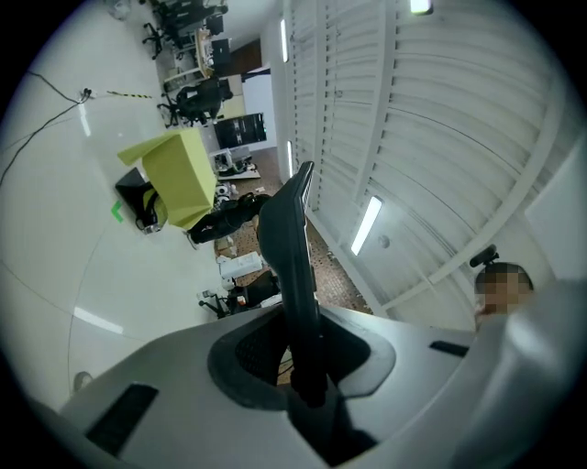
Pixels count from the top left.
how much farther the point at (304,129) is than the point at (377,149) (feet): 5
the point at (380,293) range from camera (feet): 8
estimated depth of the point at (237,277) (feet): 9
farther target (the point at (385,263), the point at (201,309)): point at (385,263)
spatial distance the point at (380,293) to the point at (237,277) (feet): 10
